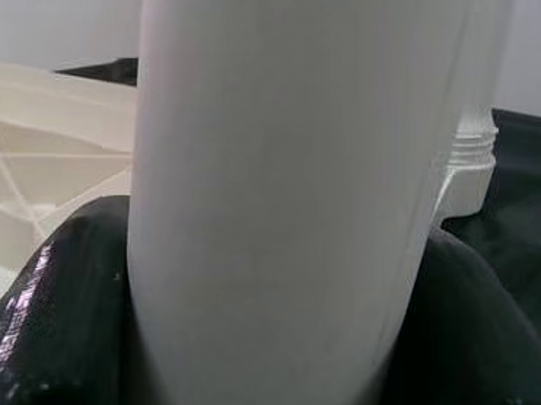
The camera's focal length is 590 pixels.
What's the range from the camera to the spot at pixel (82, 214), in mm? approx. 73 mm
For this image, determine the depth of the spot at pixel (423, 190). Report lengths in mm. approx. 63 mm
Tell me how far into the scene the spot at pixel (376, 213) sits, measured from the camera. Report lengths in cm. approx. 6 cm
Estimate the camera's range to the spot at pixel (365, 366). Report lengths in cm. approx. 7 cm
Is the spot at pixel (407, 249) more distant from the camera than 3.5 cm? yes
